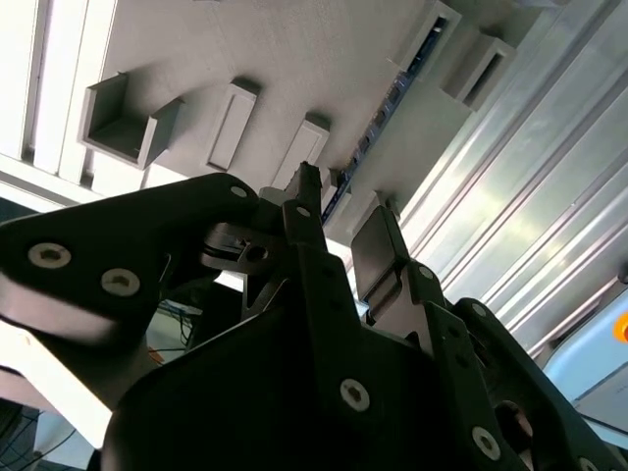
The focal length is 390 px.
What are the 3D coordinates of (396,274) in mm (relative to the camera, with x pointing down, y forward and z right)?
(14, 129, 28)

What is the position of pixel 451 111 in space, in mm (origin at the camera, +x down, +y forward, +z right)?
(-73, 235, 84)

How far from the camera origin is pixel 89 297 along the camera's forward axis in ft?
0.214

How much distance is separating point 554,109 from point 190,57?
0.729 feet

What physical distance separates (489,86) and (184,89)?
0.173 meters

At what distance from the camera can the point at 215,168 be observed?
0.247 meters

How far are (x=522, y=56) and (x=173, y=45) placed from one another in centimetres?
20.1

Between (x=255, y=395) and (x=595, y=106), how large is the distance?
0.893 feet

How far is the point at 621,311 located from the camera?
0.926 ft

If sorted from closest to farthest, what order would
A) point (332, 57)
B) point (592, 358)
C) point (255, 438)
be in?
point (255, 438) < point (332, 57) < point (592, 358)

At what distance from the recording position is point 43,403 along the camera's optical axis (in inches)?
3.08

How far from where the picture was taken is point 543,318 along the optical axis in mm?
330

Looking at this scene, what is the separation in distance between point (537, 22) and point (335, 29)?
0.367ft

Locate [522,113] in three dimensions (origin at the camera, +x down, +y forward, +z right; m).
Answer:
(-0.074, 0.240, 0.131)

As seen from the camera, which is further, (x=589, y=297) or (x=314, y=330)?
(x=589, y=297)

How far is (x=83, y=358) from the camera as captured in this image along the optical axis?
67 mm

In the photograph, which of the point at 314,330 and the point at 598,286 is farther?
the point at 598,286

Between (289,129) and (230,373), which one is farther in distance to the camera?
(289,129)

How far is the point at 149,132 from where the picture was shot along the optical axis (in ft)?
0.681

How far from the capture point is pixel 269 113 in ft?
0.782

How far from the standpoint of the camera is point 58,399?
6.9cm

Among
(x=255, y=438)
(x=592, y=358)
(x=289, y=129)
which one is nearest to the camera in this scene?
(x=255, y=438)

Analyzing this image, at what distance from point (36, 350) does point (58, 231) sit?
0.022 m
